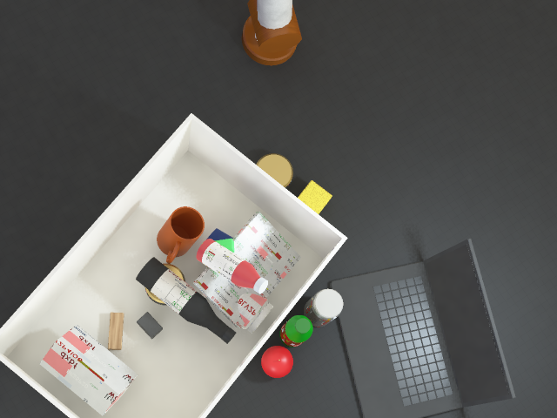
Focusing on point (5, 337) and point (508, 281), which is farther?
point (508, 281)

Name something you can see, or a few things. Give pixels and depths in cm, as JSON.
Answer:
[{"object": "bottle", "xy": [182, 298], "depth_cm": 199.9}, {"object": "book", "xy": [258, 252], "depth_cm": 204.9}]

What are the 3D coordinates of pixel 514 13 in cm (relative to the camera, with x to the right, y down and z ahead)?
(56.8, -47.0, 236.2)

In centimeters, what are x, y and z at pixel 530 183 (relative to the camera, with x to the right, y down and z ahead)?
(58.0, -5.9, 226.3)

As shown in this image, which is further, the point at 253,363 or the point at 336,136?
the point at 336,136

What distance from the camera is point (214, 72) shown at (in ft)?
7.316

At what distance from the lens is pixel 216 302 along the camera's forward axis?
200.8 cm

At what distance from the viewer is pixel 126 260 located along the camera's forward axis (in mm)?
2101

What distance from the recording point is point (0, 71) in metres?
2.168

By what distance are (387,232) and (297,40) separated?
1.539 feet

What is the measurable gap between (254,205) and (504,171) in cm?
58.6

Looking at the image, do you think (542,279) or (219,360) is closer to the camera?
(219,360)

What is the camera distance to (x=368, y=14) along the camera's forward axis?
2.313m

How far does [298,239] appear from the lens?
2159mm

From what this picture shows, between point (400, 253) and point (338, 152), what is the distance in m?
0.267

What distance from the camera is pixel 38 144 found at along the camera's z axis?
2.139 m

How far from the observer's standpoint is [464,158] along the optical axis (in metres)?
2.257

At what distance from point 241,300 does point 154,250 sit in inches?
9.08
